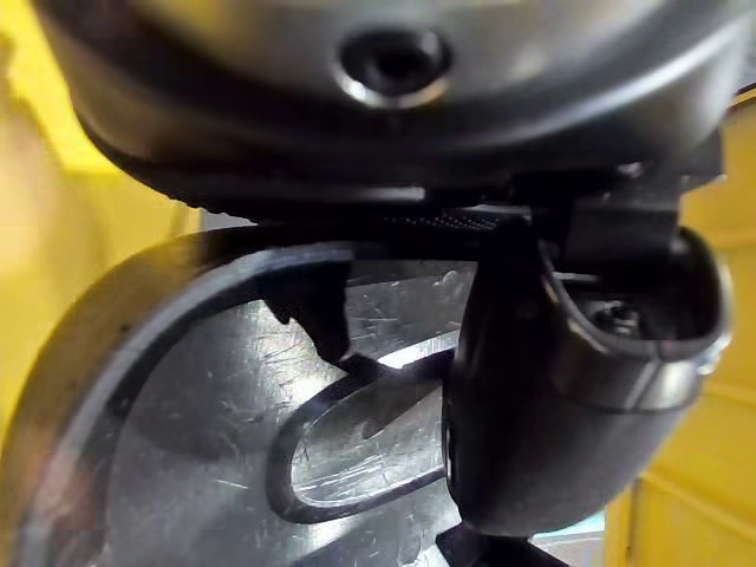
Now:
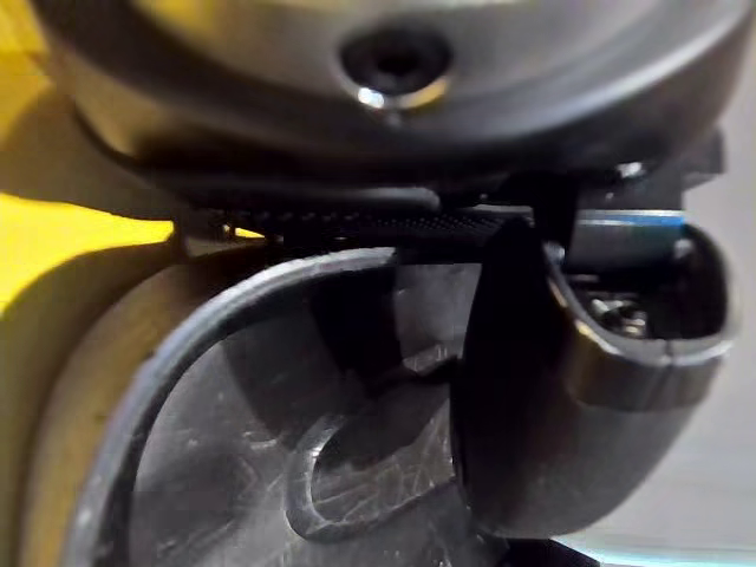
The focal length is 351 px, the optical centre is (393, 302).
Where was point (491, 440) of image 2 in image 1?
on the gripper
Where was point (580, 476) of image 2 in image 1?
on the gripper
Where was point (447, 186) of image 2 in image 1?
on the gripper
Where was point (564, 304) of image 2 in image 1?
on the gripper
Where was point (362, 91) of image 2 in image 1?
moved
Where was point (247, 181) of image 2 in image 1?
on the gripper
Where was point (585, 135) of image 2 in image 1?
on the gripper
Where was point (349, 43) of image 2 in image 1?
on the gripper
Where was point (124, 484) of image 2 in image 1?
on the gripper
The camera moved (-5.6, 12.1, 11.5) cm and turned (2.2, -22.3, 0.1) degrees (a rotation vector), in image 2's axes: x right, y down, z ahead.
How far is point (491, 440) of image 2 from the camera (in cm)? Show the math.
Match in image 1: it moves with the camera, so can't triangulate
Depth ~ 6.6 cm
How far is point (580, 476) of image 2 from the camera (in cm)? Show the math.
Match in image 1: it moves with the camera, so can't triangulate
Depth ~ 5.9 cm
